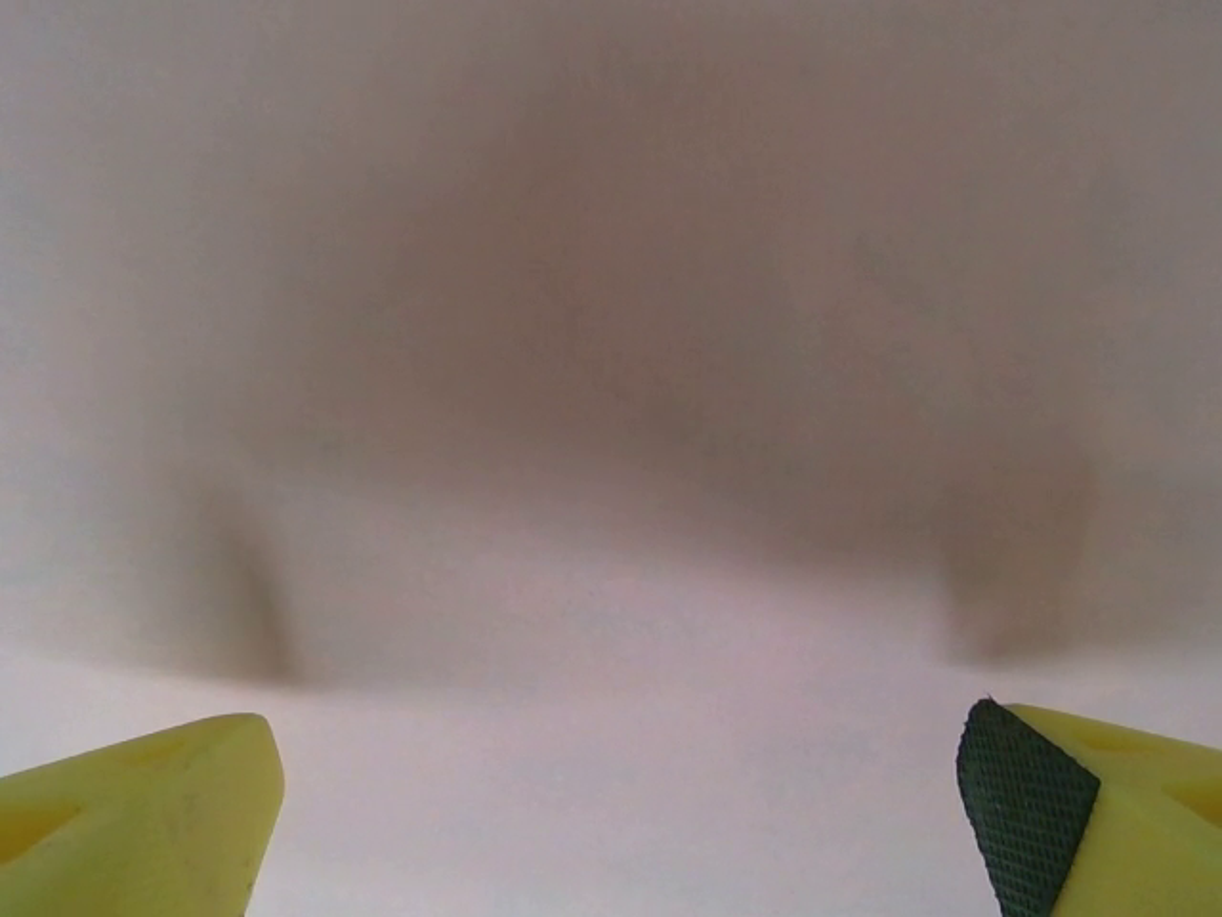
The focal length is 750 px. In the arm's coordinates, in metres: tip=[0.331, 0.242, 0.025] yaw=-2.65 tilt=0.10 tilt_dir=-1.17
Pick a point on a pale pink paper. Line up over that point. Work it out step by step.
Pale pink paper: pixel (611, 574)
Spot straight below the gripper: (623, 682)
Offset right in the picture ≈ -0.002 m
Offset up in the picture ≈ 0.018 m
Picture right, in the arm's axes = (cos(yaw), sin(yaw)) = (cos(-2.65), sin(-2.65)) = (-0.882, -0.472)
Picture up, in the arm's axes = (-sin(yaw), cos(yaw)) = (0.472, -0.882)
Move = offset right * picture right + offset up * picture up = -0.002 * (-0.882, -0.472) + 0.018 * (0.472, -0.882) = (0.010, -0.015) m
Target = tip + move = (0.331, 0.242) + (0.010, -0.015) = (0.341, 0.227) m
Distance to move = sqrt(0.010^2 + (-0.015)^2) = 0.018 m
Already lined up (within 0.02 m)? 0.018 < 0.02, so yes
